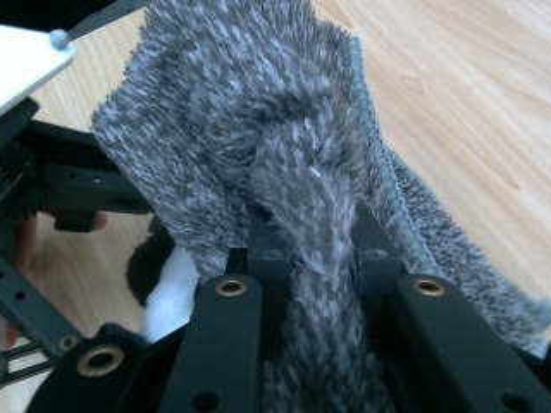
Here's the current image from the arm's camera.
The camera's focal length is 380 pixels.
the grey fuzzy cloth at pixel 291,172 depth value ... 8.6 cm
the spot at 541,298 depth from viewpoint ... 21.0 cm
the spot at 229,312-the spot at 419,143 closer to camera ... the spot at 229,312
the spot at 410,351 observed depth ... 6.3 cm
